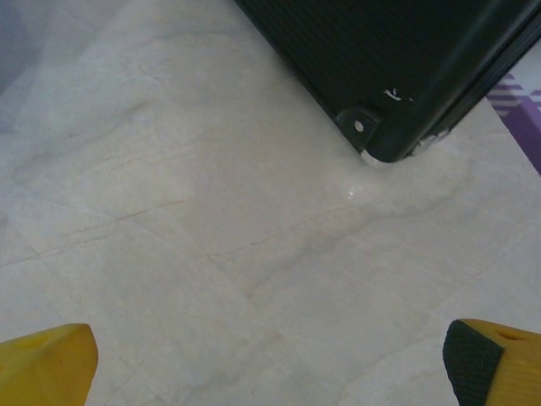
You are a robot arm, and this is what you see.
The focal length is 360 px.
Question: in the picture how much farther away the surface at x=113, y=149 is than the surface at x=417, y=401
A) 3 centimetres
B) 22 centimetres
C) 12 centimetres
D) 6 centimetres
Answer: A)

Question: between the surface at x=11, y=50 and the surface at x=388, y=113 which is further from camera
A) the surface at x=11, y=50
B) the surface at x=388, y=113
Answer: A)

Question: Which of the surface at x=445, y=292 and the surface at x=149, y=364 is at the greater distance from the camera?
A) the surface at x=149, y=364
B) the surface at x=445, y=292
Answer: B)

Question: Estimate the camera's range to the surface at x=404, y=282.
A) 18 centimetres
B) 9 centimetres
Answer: A)

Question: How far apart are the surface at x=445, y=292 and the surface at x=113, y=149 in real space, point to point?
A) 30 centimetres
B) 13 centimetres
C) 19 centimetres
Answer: C)

